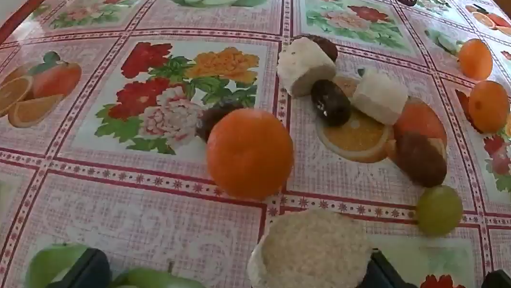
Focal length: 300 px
If this image were a map with north pointing down, which of the small orange at pixel (x=250, y=150) or the green grape at pixel (x=439, y=207) would lie further north? The green grape
Of the two ends of the x-interval covering the small orange at pixel (x=250, y=150) and the green grape at pixel (x=439, y=207), which, left or right, is set by the small orange at pixel (x=250, y=150)? Left
When handing tools across in bottom-to-top image order, which of the small orange at pixel (x=250, y=150) or the green grape at pixel (x=439, y=207) passes over last? The small orange
If a tracker's offset is estimated x minus true x (rightward positive), and it put the estimate on the green grape at pixel (x=439, y=207) when the truth was the pale cut chunk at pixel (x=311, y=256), is the offset positive or negative? Positive
